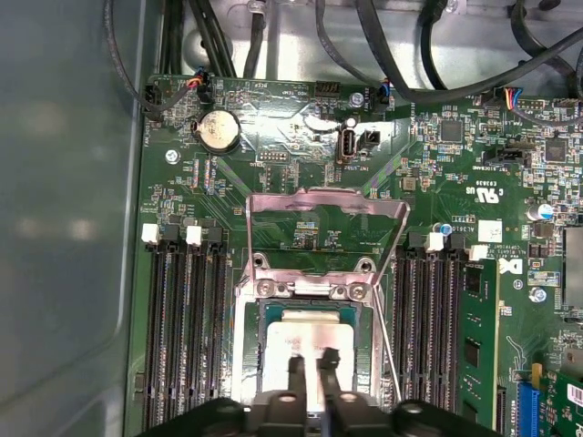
How far away does the pale silver square cpu @ (305,338) sit from the point where this was shot? Give it in m.

Approx. 0.178 m.

Identify whichever of point (91,120) and point (206,157) lies farther from the camera.

Point (206,157).

How far into the scene is point (547,326), counting from the camera? Give it in m.

Approx. 0.191 m.

Guess how far point (336,299) is from the lens. Give it in m.

Approx. 0.183 m.

